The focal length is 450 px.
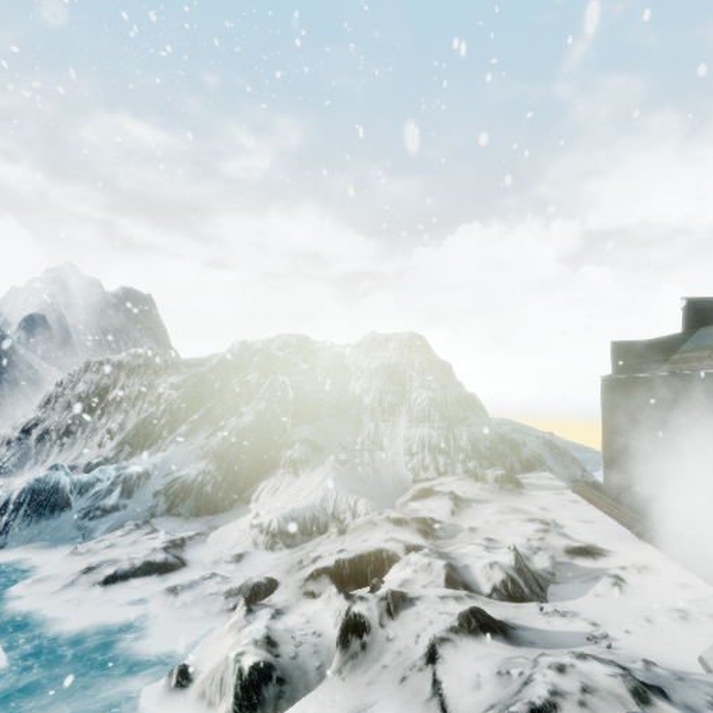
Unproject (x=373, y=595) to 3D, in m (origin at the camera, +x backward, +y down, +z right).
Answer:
(-5.54, 2.94, 0.23)

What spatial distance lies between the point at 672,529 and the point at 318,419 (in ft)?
35.1

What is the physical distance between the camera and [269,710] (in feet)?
15.9

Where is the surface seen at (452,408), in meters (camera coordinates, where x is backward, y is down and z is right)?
(-14.86, 1.77, 3.25)

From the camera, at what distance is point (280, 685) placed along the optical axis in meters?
5.05

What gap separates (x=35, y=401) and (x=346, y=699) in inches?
1687

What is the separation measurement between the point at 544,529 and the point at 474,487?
11.0 feet

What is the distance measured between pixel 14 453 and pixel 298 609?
16.5 meters

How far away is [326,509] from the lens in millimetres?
10872

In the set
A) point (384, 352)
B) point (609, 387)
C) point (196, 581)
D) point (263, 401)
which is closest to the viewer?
point (196, 581)

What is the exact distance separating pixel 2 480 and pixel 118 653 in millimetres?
13546

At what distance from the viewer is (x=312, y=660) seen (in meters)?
5.33

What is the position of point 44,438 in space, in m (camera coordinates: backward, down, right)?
(-18.69, 3.22, -12.08)

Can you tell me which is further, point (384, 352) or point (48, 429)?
point (48, 429)

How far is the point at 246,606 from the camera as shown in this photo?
6.50 m

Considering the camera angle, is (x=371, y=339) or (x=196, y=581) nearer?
(x=196, y=581)

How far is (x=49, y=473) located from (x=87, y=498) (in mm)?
1053

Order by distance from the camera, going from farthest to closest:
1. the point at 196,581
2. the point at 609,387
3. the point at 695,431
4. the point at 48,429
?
the point at 48,429
the point at 609,387
the point at 196,581
the point at 695,431

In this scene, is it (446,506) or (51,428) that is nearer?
(446,506)

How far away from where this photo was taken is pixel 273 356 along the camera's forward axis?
57.9 ft

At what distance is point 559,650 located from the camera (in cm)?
446

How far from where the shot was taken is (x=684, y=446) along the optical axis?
740cm

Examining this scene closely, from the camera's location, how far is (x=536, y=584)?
5.83m
